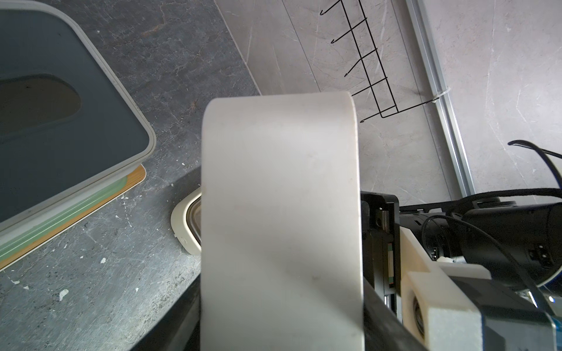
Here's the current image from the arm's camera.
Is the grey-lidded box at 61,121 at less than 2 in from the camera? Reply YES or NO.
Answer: NO.
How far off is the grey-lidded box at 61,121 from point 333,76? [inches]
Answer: Approximately 24.6 in.
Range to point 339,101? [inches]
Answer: Approximately 2.9 in.
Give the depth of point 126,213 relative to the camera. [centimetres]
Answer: Approximately 35.1 cm.
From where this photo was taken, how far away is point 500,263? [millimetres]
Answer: Approximately 132 mm.
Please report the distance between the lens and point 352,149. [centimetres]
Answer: Approximately 7.1 cm.
